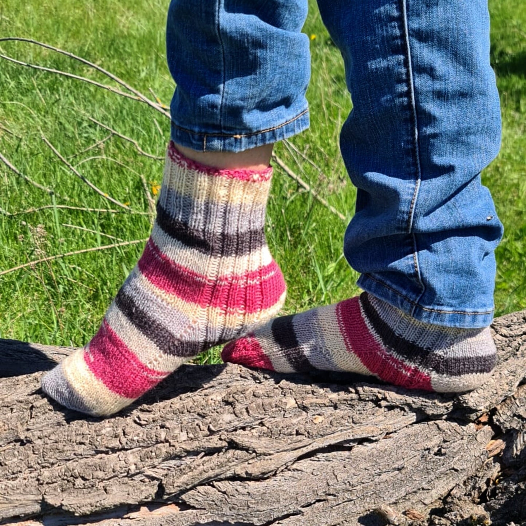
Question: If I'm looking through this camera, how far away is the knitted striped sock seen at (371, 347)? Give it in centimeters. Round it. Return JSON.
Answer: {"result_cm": 87}

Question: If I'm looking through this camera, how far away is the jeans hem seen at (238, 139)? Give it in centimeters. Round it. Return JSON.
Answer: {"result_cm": 76}

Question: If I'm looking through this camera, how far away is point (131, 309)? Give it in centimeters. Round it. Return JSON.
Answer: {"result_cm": 84}

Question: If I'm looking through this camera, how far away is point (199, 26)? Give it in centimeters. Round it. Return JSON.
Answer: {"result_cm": 73}

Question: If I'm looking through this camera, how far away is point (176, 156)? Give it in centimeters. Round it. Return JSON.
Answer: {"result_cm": 79}

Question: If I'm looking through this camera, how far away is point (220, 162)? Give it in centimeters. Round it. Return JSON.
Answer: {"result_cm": 78}

